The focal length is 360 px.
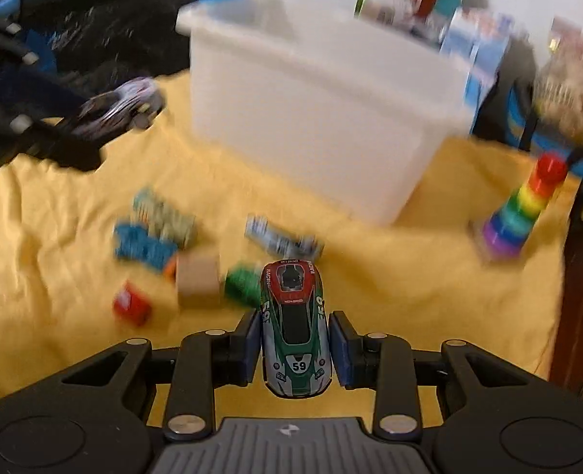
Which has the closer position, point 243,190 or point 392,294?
point 392,294

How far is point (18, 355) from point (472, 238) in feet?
1.388

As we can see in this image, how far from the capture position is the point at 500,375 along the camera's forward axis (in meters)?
0.070

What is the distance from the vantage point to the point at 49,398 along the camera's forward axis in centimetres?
5.5

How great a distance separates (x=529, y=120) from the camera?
0.422m

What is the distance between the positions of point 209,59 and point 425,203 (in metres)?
0.265

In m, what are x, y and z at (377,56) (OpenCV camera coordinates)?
(0.098, -0.206, 0.367)

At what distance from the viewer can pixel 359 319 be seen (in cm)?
26.2

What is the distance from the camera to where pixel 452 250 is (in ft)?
1.093

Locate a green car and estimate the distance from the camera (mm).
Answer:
[295,328], 119 mm

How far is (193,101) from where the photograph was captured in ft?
1.116

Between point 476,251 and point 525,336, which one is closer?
point 525,336

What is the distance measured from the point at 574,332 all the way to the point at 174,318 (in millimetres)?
413

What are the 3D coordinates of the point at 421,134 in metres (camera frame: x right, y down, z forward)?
(0.095, -0.075, 0.245)

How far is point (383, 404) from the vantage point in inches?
2.48

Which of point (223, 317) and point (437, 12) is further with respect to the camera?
point (437, 12)

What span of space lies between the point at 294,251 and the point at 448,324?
13.7 centimetres

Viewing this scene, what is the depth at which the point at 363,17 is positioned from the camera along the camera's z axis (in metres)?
0.521
